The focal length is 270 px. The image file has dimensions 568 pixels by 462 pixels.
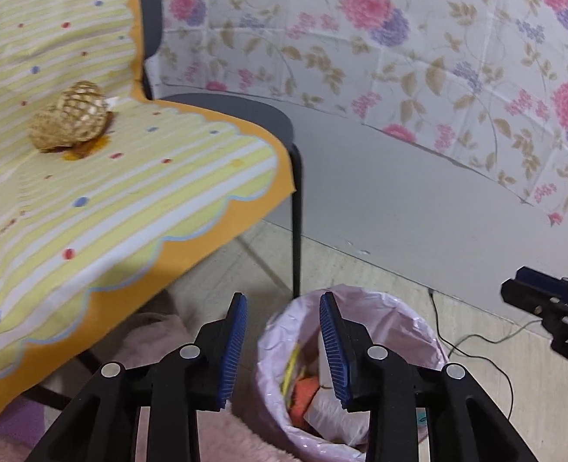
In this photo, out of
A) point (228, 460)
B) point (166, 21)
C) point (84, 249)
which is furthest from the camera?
point (166, 21)

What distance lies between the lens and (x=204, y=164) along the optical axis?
257 millimetres

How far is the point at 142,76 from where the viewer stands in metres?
0.437

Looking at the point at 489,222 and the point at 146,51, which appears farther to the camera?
the point at 489,222

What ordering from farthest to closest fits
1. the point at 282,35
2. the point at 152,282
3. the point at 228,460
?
the point at 282,35 > the point at 152,282 > the point at 228,460

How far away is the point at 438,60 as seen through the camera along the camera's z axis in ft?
1.273

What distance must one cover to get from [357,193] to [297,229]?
0.271 metres

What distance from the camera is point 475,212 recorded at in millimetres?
538

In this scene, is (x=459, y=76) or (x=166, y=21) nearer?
(x=459, y=76)

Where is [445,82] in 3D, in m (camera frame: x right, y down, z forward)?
(0.329, -0.302, 0.410)

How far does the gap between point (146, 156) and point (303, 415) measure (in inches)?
16.87

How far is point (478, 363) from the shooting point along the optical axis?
570 millimetres

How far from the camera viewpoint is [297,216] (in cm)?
46.5

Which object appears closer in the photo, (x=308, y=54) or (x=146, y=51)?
(x=146, y=51)

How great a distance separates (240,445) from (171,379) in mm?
149

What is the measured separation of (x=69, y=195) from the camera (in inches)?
7.93

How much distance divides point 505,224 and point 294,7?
71.9 cm

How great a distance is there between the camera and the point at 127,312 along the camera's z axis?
18.5 cm

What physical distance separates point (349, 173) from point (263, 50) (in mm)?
379

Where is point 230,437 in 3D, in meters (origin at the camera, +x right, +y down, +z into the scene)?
(-0.040, 0.155, 0.155)

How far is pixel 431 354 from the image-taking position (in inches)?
13.04

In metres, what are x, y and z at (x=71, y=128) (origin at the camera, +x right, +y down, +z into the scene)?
(-0.277, -0.135, 0.249)

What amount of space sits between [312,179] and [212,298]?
0.415 m
